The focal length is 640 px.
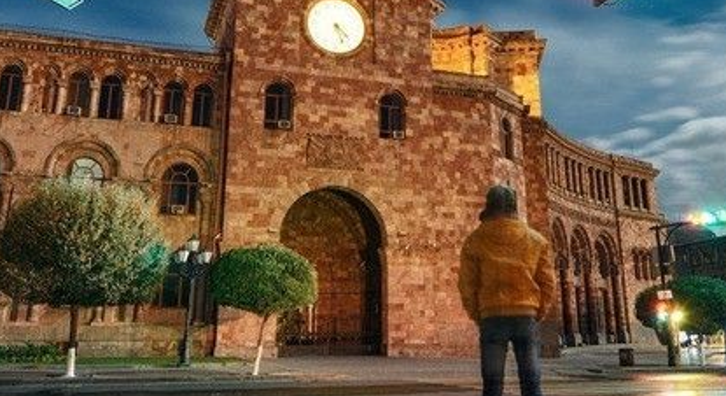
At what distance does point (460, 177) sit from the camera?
2493 centimetres

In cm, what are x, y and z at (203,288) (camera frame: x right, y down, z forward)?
(-566, 317, 2301)

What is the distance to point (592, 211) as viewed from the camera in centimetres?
3807

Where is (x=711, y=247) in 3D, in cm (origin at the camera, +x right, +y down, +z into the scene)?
(3407, 478, 6337)

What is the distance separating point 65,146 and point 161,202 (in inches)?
157

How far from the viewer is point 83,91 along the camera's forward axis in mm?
24018

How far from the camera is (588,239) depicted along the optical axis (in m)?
37.5

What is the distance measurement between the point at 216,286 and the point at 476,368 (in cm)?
796

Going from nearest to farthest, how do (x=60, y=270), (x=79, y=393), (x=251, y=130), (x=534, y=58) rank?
1. (x=79, y=393)
2. (x=60, y=270)
3. (x=251, y=130)
4. (x=534, y=58)

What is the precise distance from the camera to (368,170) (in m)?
23.8

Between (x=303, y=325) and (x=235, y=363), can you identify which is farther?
(x=303, y=325)

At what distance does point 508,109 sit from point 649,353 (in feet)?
45.3

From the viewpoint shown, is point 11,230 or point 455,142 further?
point 455,142

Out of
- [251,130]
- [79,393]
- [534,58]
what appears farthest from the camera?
[534,58]

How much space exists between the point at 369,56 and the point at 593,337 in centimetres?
2178

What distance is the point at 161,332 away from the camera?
22167mm

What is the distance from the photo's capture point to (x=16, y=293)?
18746 millimetres

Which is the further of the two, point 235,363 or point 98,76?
point 98,76

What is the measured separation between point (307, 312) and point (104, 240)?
8.64 m

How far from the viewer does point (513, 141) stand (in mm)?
29204

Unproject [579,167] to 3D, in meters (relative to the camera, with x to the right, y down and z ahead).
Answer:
(12.97, -1.88, 38.46)

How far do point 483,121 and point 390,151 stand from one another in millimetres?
4357

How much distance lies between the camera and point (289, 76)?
2371 cm
